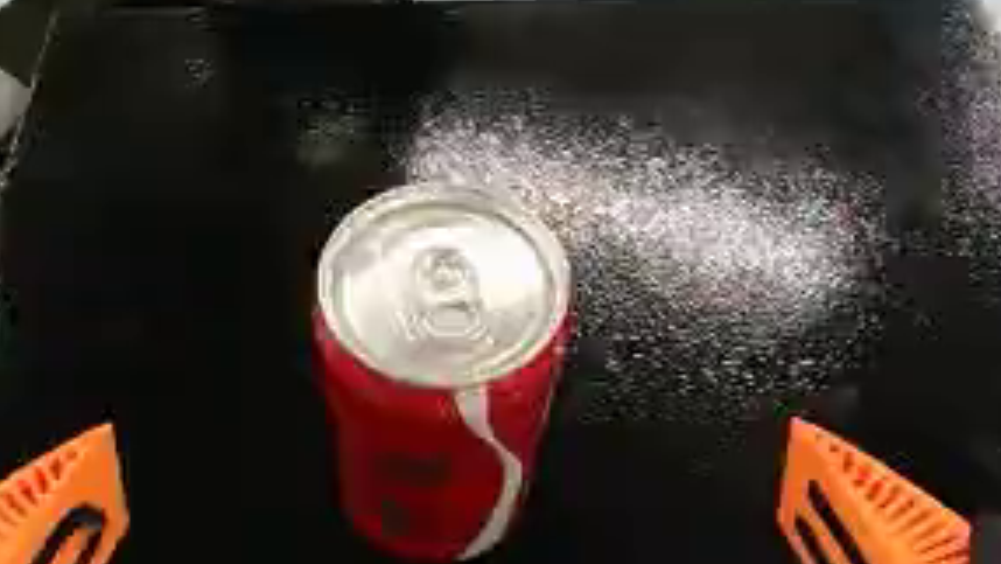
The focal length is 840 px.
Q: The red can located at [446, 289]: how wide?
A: 5.2 cm
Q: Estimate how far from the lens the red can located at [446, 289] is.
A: 18.6 cm or so.
